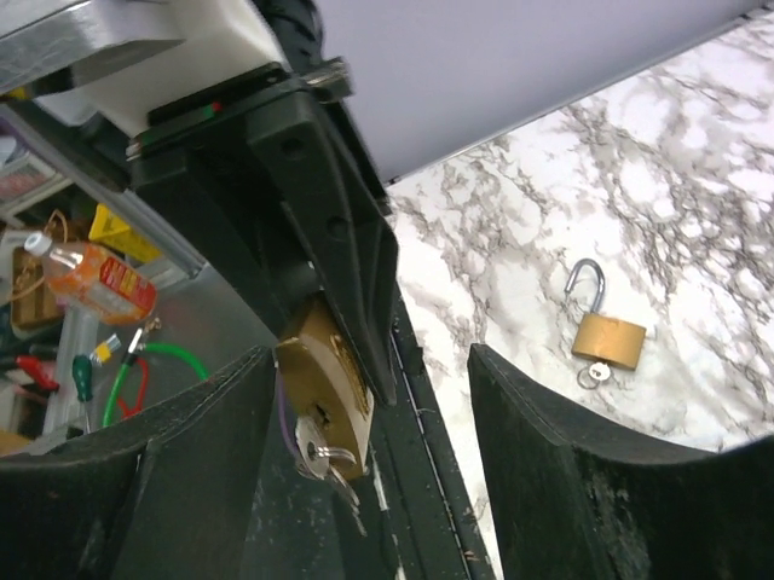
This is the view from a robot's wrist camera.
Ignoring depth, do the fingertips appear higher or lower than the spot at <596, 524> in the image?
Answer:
Higher
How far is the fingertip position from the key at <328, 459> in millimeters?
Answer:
Roughly 38 millimetres
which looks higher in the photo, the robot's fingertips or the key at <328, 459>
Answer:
The robot's fingertips
